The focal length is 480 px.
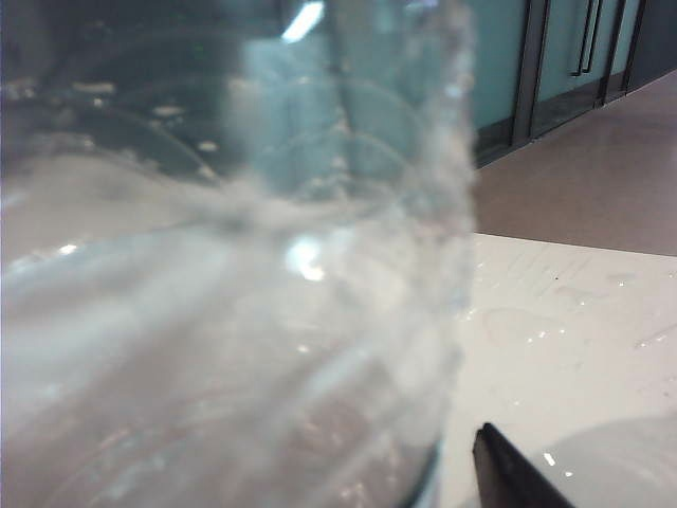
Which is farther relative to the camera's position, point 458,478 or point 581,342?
point 581,342

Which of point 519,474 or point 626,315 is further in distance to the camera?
point 626,315

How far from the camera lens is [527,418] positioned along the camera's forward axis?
0.676 feet

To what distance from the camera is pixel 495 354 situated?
0.243 meters

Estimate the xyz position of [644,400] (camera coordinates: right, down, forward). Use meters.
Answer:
(0.131, 0.065, 0.211)

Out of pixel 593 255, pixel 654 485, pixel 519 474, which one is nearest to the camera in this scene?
pixel 519 474

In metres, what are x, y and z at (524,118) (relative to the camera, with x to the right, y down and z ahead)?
(1.216, -0.911, 3.273)

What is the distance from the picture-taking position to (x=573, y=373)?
0.751 feet

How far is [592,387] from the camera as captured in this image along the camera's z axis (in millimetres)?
220

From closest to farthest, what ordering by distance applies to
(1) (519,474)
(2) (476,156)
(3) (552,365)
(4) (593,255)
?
(1) (519,474) → (3) (552,365) → (4) (593,255) → (2) (476,156)

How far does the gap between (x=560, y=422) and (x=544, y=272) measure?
12.9 cm

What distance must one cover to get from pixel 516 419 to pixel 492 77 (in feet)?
9.814

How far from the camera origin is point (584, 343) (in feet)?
0.812

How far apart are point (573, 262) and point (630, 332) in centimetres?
7.7

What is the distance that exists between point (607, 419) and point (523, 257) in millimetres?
144

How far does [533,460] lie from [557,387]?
0.046 metres

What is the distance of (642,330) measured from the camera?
25.4 cm

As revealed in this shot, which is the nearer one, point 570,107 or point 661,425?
point 661,425

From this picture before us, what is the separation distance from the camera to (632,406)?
209 mm

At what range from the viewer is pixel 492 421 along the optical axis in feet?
0.672

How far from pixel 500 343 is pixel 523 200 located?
2.374 metres

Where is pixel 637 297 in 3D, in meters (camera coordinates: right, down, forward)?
(0.170, 0.026, 0.282)

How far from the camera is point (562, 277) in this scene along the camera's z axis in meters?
0.305
